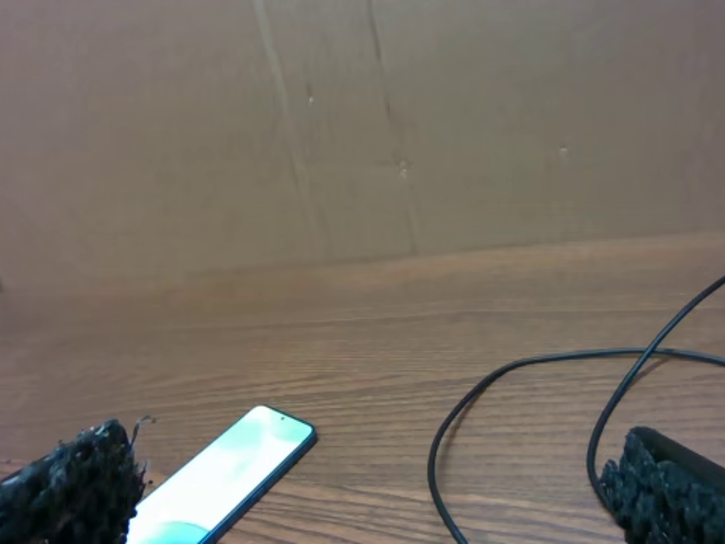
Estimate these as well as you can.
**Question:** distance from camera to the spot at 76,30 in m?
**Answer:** Approximately 0.684 m.

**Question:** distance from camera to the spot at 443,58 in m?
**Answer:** Approximately 0.554 m.

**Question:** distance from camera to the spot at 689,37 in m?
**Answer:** Approximately 0.470 m.

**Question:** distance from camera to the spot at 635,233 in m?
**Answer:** Approximately 0.562 m.

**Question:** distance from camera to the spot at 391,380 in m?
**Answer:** Approximately 0.428 m.

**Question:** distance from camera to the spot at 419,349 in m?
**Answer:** Approximately 0.461 m.

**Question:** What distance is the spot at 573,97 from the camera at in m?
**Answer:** 0.527 m or so.

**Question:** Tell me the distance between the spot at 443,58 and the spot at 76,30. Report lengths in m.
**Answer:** The distance is about 0.511 m.

